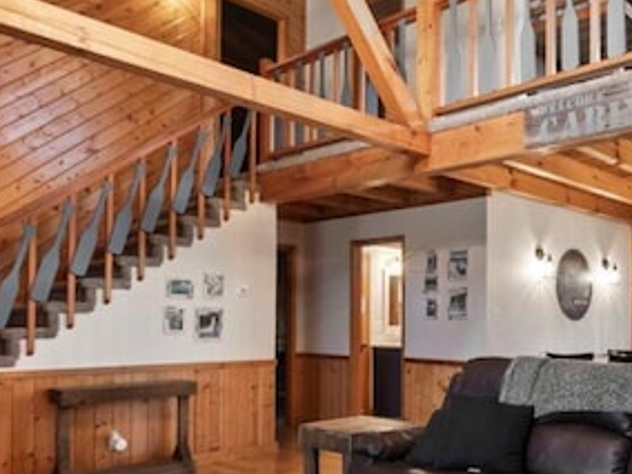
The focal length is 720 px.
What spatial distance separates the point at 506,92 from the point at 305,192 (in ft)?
7.73

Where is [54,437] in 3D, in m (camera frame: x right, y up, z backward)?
(-1.89, -1.49, -5.82)

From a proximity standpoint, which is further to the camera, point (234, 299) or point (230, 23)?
point (230, 23)

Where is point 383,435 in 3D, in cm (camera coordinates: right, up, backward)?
(39, -110, -400)

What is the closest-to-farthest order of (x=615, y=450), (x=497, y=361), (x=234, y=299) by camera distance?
1. (x=615, y=450)
2. (x=497, y=361)
3. (x=234, y=299)

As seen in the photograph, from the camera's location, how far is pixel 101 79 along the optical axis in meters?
6.93

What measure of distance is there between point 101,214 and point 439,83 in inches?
109

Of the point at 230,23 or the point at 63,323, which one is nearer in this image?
the point at 63,323

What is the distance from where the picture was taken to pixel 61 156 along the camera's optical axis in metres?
6.65

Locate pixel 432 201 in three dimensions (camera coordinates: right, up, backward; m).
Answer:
(1.15, 0.35, -6.91)

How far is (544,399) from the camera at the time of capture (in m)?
3.68

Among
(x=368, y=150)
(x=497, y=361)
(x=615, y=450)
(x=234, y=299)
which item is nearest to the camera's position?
(x=615, y=450)

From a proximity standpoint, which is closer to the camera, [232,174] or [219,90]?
[219,90]

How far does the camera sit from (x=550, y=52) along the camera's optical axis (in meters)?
4.15

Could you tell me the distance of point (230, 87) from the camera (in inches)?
165

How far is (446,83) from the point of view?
5075 mm

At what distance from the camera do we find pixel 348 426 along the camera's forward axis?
4.44 m

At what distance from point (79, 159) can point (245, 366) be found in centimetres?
234

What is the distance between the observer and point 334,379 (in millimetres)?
7876

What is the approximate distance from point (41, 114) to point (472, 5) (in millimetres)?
3803

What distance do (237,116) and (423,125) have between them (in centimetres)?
270

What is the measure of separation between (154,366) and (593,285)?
4588mm

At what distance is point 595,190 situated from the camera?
19.9ft
